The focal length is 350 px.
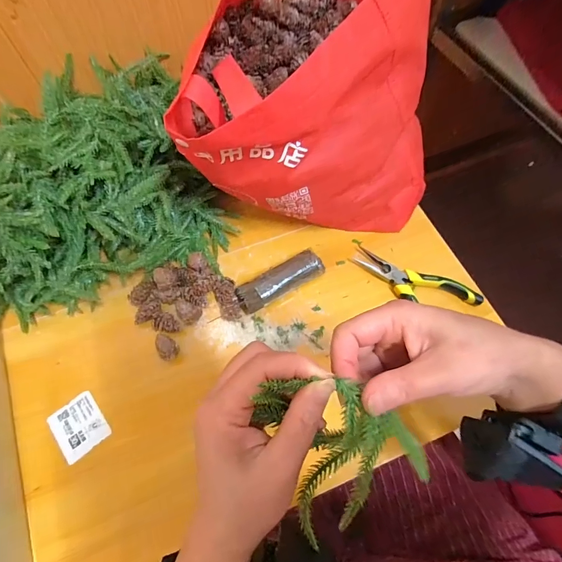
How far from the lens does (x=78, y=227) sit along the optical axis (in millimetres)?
403

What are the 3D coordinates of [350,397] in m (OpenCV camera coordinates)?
(0.038, 0.063, 0.188)

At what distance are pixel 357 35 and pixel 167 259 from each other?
0.309 meters

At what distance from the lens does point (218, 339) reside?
0.413 metres

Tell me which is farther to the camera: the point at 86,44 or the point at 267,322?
the point at 86,44

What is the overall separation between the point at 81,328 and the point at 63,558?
23.0cm

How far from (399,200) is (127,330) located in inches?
15.08

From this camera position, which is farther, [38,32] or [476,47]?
[476,47]

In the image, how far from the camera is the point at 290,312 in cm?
42.7

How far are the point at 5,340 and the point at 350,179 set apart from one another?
1.475ft

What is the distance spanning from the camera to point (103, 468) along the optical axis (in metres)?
0.366

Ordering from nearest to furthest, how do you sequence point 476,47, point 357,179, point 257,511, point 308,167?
point 257,511 → point 308,167 → point 357,179 → point 476,47

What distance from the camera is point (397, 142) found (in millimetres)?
406

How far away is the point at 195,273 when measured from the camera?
0.428m

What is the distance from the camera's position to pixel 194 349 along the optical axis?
41.3cm

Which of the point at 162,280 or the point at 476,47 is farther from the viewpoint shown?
the point at 476,47

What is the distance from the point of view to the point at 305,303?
0.434m

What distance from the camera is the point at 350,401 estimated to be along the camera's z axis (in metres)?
0.188

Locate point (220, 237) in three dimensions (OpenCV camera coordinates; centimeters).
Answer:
(-8.2, -5.9, 47.1)

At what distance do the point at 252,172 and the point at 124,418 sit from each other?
302 mm

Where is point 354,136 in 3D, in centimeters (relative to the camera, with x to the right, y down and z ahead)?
(7.6, -14.9, 35.9)

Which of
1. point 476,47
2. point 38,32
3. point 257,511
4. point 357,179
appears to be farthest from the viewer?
point 476,47

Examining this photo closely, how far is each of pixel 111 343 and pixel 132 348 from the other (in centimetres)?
2.7
